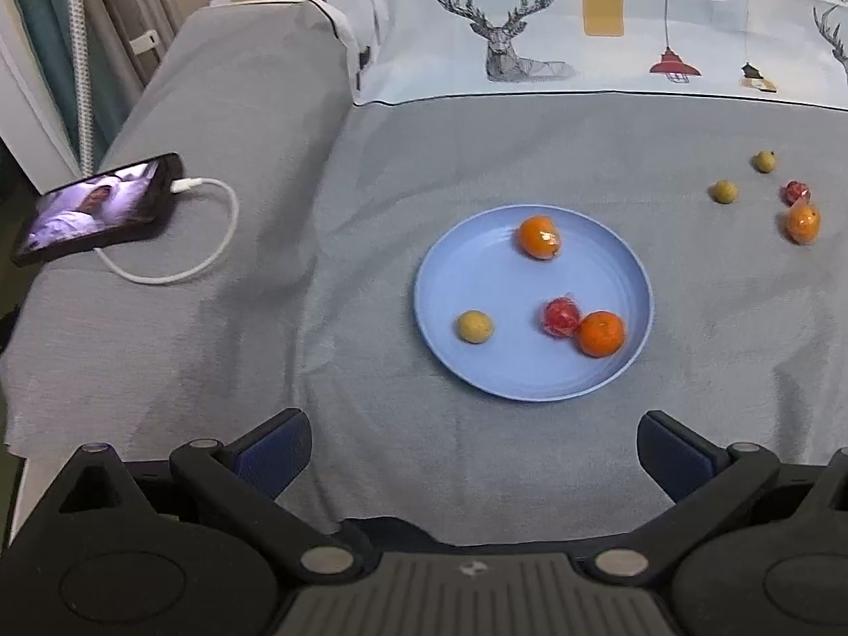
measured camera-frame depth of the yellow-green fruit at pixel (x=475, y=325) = 402mm.
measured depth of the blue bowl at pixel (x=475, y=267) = 456mm.
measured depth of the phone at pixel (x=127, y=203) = 289mm.
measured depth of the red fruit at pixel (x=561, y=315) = 400mm.
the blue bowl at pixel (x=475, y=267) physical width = 201mm.
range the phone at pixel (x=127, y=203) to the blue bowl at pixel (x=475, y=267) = 301mm.
